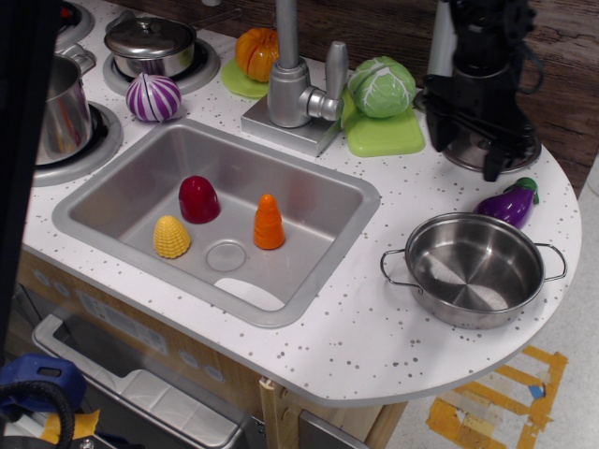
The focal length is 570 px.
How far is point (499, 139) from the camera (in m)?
0.44
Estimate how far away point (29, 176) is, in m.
0.16
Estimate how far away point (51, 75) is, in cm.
15.0
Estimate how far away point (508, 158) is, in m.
0.45
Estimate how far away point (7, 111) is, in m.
0.15
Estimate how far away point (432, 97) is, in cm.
47.7
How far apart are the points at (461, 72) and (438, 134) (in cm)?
9.0
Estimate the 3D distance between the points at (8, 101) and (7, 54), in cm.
1.2
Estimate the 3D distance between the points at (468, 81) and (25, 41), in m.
0.34
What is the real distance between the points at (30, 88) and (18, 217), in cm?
3.8
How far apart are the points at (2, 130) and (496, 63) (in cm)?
34.4
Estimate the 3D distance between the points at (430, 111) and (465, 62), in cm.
7.3
